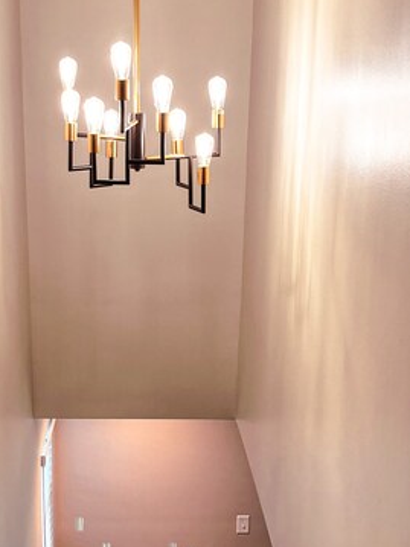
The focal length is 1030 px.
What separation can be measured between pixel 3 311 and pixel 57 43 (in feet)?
4.46

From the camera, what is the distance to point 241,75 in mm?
5007

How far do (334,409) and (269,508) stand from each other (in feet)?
4.76

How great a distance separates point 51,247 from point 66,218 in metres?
0.17

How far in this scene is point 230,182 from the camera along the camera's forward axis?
519 centimetres

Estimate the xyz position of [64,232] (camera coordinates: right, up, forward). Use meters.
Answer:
(-0.72, 0.21, 5.24)

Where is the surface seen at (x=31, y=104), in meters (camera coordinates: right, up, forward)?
(-0.84, 0.82, 5.00)

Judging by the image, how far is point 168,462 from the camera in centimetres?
731

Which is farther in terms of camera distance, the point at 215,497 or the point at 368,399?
the point at 215,497

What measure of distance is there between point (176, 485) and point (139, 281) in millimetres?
2489

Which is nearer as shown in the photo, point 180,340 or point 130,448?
point 180,340

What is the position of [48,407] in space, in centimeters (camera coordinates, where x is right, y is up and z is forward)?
(-85, -73, 554)

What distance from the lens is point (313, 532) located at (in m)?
3.32

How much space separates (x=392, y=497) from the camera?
2.31m

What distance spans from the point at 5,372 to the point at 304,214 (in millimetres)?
1657

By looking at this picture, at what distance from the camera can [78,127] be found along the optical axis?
15.9 ft

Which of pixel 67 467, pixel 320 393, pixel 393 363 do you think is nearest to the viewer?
pixel 393 363

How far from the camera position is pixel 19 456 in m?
4.99

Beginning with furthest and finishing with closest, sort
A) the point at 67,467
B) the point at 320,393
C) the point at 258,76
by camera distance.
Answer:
the point at 67,467, the point at 258,76, the point at 320,393

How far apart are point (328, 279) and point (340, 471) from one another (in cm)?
58

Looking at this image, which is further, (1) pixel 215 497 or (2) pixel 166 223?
(1) pixel 215 497

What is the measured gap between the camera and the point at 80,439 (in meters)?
7.22

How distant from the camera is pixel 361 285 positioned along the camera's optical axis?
8.69 feet
